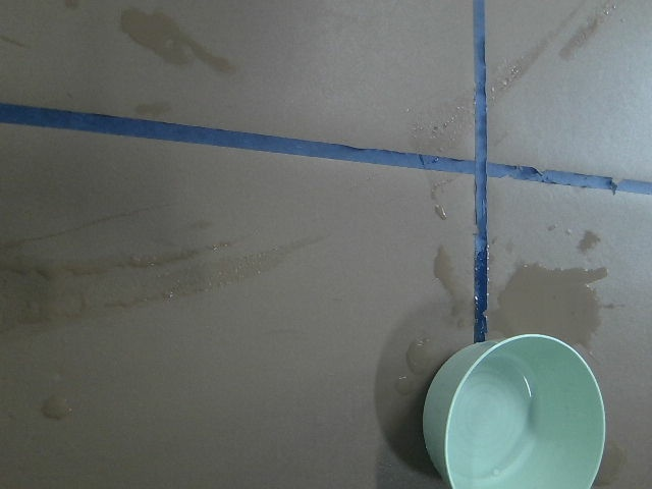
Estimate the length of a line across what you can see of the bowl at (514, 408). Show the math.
Real size ≈ 11.7 cm
Edges: (424, 411), (603, 411)
Apparent size = 603 - 424 = 179 px
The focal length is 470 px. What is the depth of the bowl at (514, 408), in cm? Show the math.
Depth = focal length · real size / apparent size = 470 · 11.7 / 179 = 30.7 cm
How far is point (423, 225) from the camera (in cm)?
31.8
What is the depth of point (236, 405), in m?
0.271
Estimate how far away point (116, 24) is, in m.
0.260
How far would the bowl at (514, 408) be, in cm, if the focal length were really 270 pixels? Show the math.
Depth = focal length · real size / apparent size = 270 · 11.7 / 179 = 17.6 cm
